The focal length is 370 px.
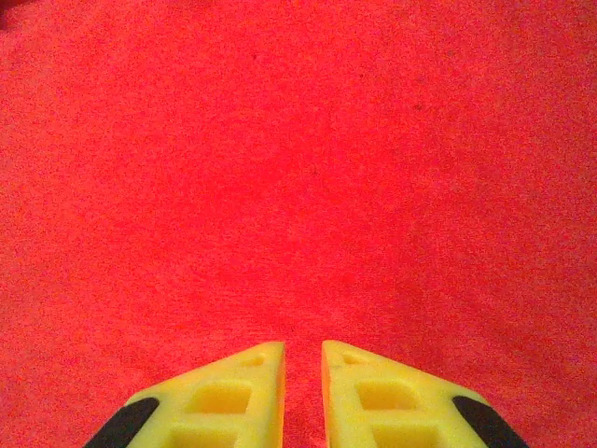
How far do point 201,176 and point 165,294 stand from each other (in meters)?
0.068

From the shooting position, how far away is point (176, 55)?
0.691 ft

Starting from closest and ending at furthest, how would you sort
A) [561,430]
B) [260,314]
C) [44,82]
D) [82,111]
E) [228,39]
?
[561,430]
[260,314]
[228,39]
[82,111]
[44,82]

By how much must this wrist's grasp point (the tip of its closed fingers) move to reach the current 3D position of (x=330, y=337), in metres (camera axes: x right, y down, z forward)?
(0.012, 0.016, 0.067)

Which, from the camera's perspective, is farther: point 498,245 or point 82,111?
point 82,111

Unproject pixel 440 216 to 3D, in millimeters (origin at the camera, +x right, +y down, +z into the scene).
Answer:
(55, -2, 145)

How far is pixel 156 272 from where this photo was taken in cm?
20.5

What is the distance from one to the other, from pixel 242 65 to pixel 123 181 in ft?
0.332

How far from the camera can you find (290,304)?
169 mm

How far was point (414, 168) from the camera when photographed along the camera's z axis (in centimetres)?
15.1

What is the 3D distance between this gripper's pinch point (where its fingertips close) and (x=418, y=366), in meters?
0.073

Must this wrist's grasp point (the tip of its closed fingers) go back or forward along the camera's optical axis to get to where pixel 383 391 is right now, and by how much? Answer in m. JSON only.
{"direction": "back", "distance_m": 0.023}

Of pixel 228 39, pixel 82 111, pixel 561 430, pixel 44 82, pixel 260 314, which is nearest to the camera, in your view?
pixel 561 430

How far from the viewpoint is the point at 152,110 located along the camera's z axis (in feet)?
0.707

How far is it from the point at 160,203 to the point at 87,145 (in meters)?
0.080

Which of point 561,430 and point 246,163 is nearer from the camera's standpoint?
point 561,430

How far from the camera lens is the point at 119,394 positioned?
0.210 meters

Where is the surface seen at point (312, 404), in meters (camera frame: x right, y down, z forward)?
(0.005, 0.082, 0.161)

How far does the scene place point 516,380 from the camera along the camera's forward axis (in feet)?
0.429

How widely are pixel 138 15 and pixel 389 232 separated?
206 mm

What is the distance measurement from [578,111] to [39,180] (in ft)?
1.029

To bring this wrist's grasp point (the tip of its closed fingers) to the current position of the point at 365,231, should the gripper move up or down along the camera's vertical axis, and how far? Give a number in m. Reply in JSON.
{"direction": "up", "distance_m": 0.030}

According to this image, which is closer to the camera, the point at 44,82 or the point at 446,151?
the point at 446,151

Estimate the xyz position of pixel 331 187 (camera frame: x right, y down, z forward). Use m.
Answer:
(0.013, -0.015, 0.165)

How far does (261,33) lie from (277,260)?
4.60 inches

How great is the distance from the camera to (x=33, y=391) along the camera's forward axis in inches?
9.56

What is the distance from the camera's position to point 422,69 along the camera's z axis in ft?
0.500
